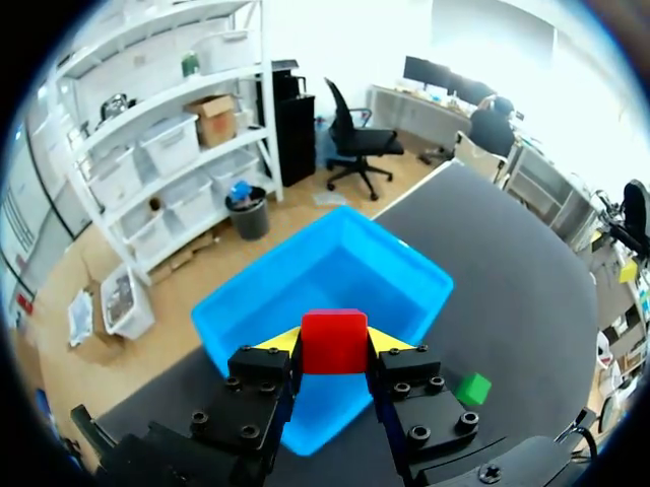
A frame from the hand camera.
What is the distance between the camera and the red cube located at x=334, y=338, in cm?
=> ~9.9 cm
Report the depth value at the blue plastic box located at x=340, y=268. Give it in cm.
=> ~29.6 cm
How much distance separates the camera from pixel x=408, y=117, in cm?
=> ~238.7 cm
